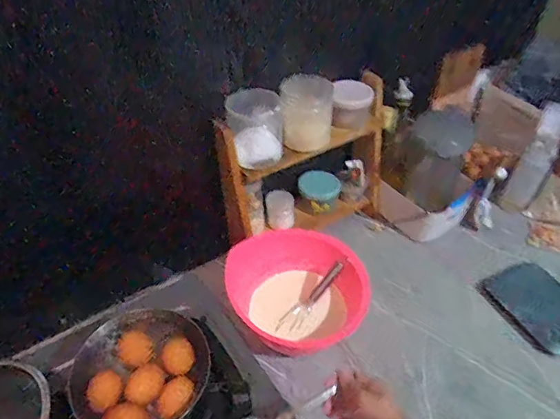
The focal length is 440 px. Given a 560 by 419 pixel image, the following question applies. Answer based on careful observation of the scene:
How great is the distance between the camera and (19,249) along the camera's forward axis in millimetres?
685

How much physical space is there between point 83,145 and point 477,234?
2.573 feet

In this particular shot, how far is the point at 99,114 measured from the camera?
2.310 feet

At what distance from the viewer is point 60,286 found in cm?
74.1

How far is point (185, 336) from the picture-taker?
0.57 metres

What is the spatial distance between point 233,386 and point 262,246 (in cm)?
29.2

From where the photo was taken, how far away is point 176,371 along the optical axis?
55.1 cm

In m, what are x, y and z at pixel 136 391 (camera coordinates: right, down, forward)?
(-0.173, 0.220, 0.533)

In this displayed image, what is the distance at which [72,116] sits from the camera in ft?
2.27

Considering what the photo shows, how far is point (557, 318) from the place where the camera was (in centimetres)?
78.7

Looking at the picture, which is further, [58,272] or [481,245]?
[481,245]

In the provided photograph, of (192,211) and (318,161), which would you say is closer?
(192,211)

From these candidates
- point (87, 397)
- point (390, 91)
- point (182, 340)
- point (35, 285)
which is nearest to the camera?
point (87, 397)

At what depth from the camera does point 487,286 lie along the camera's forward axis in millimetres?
856

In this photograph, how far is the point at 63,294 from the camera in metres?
0.75

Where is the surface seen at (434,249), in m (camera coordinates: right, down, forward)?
(0.327, 0.086, 0.937)

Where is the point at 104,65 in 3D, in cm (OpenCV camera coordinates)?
(-26.8, -22.0, 67.3)

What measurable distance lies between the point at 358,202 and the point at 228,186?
0.31 m

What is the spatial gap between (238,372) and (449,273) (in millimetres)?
549

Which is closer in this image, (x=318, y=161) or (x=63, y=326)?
(x=63, y=326)

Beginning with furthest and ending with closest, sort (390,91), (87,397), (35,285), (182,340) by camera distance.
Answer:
(390,91) > (35,285) > (182,340) > (87,397)

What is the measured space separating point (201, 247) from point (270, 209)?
0.15 metres

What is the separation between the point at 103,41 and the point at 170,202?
278 millimetres
